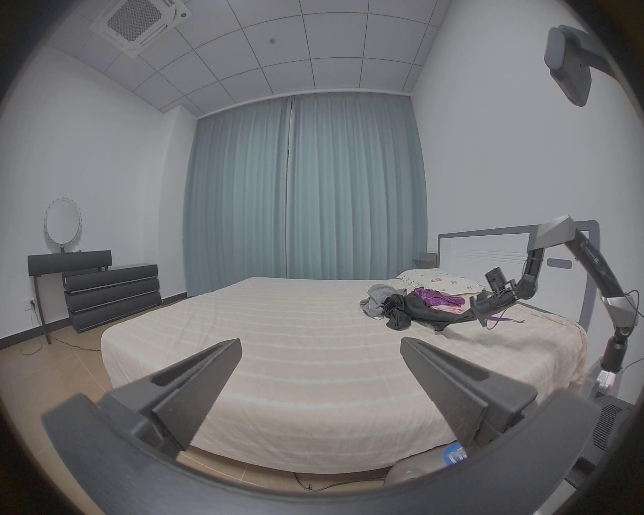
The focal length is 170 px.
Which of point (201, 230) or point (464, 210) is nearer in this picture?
point (464, 210)

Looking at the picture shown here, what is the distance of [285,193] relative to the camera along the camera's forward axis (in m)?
1.98

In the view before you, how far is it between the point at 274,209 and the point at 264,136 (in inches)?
40.87

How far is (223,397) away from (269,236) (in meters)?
1.87

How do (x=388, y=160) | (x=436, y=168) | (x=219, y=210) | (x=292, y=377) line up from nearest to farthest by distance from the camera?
(x=292, y=377)
(x=436, y=168)
(x=388, y=160)
(x=219, y=210)

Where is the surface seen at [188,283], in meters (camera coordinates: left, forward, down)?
(2.002, 2.201, 0.402)

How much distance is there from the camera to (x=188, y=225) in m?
2.13

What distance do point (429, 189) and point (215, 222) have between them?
106.87 inches

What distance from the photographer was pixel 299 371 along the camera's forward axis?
407 mm

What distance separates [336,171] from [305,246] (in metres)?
0.96

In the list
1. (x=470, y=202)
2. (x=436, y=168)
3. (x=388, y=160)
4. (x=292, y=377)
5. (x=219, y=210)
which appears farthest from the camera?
(x=219, y=210)

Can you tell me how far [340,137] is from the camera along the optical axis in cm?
188.3

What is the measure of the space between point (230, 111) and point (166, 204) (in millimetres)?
1692

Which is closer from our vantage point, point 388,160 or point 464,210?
point 464,210

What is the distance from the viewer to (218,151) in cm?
202.3

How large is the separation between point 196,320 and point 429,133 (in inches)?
103.93

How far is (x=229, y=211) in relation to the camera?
206.0cm

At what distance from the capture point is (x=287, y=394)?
0.33 metres

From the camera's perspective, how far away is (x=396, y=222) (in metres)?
1.91

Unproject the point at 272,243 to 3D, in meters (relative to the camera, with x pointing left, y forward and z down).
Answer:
(0.588, 2.031, -0.166)

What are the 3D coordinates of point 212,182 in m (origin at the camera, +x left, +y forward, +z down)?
(1.503, 2.056, -1.027)

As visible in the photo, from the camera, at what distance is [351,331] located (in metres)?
0.64
